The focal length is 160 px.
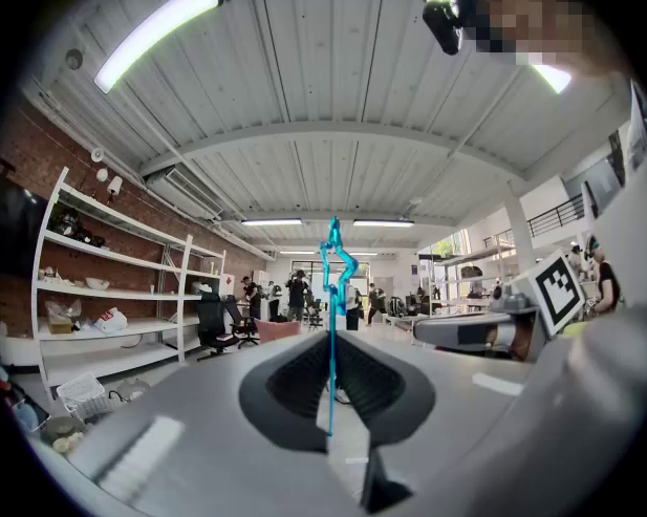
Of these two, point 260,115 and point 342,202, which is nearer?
point 260,115

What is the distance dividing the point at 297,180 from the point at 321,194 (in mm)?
505

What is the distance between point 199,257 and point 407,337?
17.507 feet

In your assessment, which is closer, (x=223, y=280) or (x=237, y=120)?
(x=237, y=120)

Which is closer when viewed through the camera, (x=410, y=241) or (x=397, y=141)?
(x=397, y=141)

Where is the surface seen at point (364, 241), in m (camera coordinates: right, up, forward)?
(1.231, 0.507, 4.658)

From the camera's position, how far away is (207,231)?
10.451 ft

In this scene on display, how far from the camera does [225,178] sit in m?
2.104

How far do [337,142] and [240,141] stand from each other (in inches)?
40.43

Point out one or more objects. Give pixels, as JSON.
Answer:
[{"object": "thin turquoise star stick", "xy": [335, 303]}]

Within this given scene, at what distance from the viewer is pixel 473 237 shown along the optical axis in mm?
6219

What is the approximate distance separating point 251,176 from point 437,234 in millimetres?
4665

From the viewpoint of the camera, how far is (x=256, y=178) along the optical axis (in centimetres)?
216.6

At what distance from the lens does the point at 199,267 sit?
295.7cm

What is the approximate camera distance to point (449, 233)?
11.847ft

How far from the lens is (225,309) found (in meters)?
3.053

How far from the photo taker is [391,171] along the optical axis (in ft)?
6.286

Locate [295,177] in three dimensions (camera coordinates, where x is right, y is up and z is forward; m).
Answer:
(-0.420, 1.191, 2.165)
